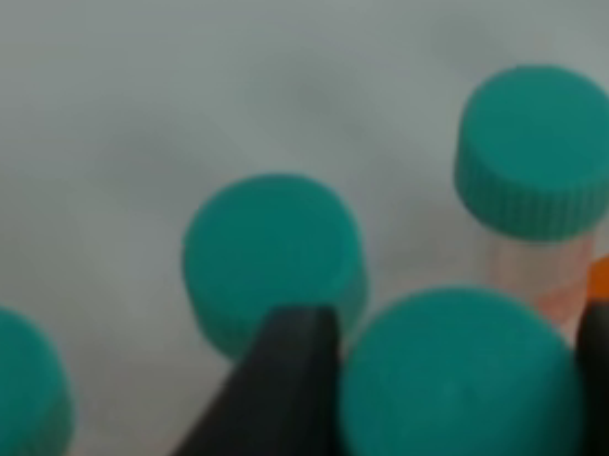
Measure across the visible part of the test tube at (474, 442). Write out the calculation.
True span ≈ 1.8 cm
Edges: (343, 442), (581, 442)
Apparent span = 581 - 343 = 238 px
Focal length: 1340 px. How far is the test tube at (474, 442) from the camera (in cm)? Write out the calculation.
Depth = focal length * true span / apparent span = 1340 * 1.8 / 238 = 10.1 cm
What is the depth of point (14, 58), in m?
0.383
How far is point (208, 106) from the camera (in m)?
0.368
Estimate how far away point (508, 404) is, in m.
0.104
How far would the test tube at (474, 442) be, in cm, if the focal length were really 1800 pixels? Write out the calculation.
Depth = focal length * true span / apparent span = 1800 * 1.8 / 238 = 13.6 cm
